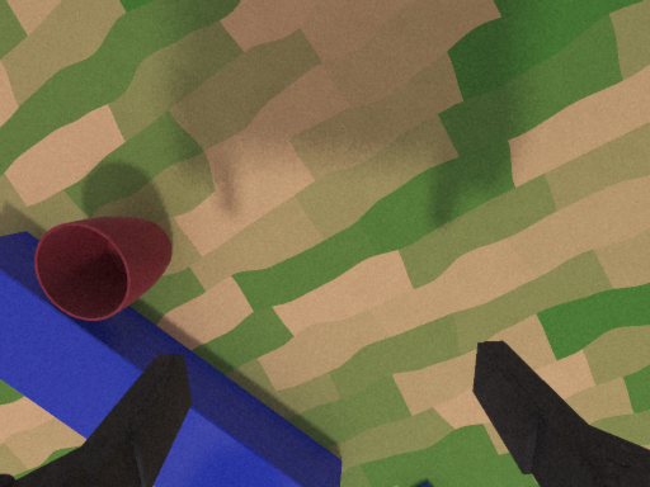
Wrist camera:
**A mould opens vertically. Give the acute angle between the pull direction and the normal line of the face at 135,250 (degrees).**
88 degrees

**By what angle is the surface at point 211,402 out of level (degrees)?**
90 degrees

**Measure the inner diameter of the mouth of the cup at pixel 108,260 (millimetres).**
44 millimetres

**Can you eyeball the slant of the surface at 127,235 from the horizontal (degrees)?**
88 degrees

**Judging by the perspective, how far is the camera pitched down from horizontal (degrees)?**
74 degrees

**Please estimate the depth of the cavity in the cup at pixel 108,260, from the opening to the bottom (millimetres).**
40 millimetres

